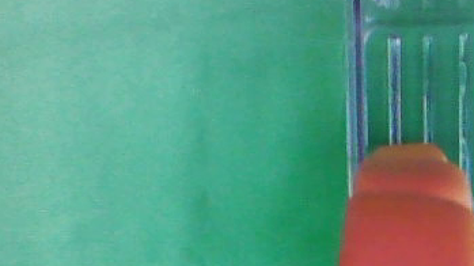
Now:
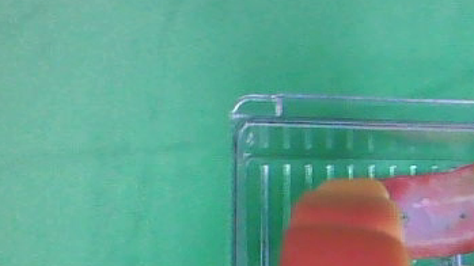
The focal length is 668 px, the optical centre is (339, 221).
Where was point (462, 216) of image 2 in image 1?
out of view
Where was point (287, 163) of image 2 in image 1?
[429, 33]
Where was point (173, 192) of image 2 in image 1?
[254, 89]
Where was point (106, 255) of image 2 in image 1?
[160, 192]
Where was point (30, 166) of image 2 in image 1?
[32, 53]
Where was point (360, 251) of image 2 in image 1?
moved
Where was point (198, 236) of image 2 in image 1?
[296, 159]
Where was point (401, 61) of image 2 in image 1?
out of view
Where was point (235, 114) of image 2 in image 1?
out of view
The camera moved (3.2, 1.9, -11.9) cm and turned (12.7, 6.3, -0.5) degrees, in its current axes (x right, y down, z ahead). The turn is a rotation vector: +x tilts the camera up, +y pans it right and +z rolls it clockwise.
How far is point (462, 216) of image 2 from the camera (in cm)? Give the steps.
Match in image 1: out of view, so can't triangulate
Depth: about 34.0 cm
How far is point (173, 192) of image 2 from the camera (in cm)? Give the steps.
Match in image 1: (254, 89)
Lens distortion: small
Corrected for the turn = (254, 89) rotated by (-12.7, -6.3, 0.5) degrees = (181, 237)
Parallax in y = 237 - 192 = 45 px
Pixels from centre = 237 - 221 = 16 px
Depth = (focal length * move down - pixels from centre * move ahead) / parallax = (668 * 1.9 - 16 * (-11.9)) / 45 = (1269.2 - (-190.4)) / 45 = 1459.6 / 45 = 32.4 cm
